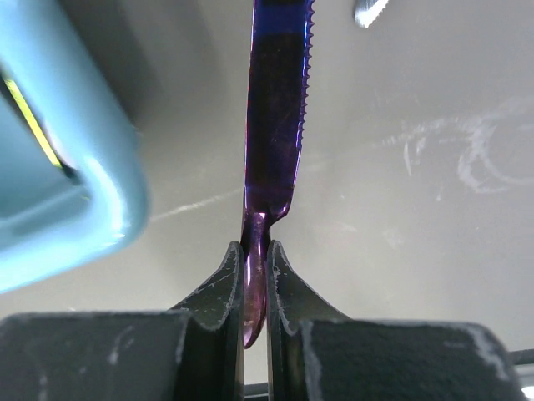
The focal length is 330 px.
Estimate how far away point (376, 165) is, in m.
0.19
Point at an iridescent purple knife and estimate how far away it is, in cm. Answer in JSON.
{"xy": [282, 22], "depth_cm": 10.3}
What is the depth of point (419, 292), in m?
0.23
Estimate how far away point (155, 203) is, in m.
0.23
